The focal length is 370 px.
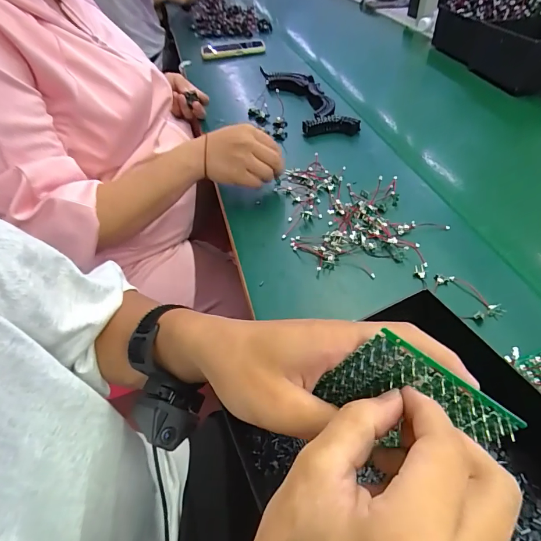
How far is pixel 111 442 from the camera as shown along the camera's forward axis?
0.309m

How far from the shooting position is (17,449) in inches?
9.36

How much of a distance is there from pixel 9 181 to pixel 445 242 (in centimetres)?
56.9

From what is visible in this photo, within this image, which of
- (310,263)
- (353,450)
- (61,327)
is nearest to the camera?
(353,450)

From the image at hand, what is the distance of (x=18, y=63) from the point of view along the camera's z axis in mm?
470

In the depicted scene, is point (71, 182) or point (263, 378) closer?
point (263, 378)

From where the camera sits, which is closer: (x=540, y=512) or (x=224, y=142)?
(x=540, y=512)

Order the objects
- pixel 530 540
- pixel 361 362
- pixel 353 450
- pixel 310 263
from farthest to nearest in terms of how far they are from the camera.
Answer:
pixel 310 263
pixel 530 540
pixel 361 362
pixel 353 450

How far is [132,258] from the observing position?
2.154 ft

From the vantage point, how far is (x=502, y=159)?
35.17 inches

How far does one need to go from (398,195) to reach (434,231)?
71mm

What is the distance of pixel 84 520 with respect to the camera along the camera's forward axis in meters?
0.286

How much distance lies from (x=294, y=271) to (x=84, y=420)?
0.283 meters

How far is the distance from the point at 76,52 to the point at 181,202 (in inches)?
10.50

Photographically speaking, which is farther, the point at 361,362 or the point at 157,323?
the point at 157,323

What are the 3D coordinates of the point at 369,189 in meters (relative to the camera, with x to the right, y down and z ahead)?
(0.143, -0.115, 0.531)

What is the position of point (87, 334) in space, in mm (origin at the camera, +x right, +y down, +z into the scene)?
(-148, 52, 302)

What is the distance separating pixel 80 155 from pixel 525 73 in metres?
0.878

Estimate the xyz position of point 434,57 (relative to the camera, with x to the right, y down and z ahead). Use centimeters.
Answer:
(50.2, -64.7, 113.5)

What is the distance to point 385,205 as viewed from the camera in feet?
1.656

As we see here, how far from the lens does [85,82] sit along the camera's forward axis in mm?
528

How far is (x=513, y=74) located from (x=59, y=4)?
89.1 centimetres

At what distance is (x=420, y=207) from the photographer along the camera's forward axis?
516 millimetres
